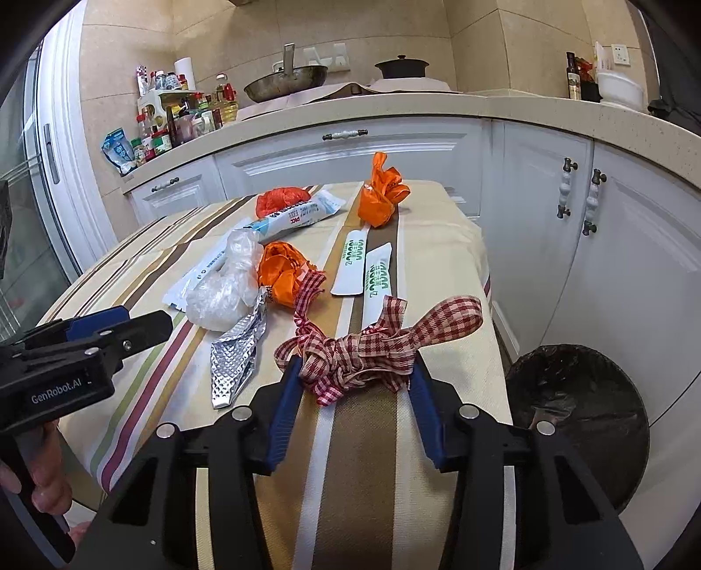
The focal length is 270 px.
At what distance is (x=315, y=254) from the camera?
0.247 metres

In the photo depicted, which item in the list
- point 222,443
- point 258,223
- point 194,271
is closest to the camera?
point 222,443

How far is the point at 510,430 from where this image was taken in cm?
7.0

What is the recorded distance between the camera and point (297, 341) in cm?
12.6

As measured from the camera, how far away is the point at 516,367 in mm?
300

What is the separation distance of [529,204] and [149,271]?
0.753 m

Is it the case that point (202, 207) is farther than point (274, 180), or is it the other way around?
point (274, 180)

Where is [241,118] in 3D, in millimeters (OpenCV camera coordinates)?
(-368, -574, 681)

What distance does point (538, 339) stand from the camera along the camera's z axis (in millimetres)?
547

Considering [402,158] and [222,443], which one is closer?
[222,443]

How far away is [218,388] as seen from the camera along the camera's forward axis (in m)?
0.128

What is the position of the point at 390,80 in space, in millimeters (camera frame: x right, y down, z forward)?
(118, -700, 670)

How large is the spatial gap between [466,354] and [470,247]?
0.126 meters

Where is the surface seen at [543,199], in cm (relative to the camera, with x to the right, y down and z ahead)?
(40.8, -20.6, 44.8)

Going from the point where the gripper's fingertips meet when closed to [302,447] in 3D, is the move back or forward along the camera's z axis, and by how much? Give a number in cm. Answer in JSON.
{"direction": "back", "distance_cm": 2.2}

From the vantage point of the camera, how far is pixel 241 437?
0.068m

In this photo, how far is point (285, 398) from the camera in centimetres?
9.1

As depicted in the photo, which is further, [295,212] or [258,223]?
[295,212]

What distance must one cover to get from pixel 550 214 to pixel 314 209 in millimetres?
482

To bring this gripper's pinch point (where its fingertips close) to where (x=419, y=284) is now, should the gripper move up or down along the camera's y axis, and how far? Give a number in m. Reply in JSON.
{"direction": "up", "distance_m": 0.044}

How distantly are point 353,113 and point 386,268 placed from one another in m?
0.580

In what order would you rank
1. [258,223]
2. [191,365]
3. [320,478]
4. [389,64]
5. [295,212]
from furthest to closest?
[389,64], [295,212], [258,223], [191,365], [320,478]

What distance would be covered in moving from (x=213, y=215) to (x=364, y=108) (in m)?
0.448

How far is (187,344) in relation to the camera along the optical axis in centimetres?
17.0

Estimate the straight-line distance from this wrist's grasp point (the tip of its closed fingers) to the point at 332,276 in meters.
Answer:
0.100

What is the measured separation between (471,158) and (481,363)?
72.1cm

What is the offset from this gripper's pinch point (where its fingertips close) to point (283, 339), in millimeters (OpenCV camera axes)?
(-46, -9, 36)
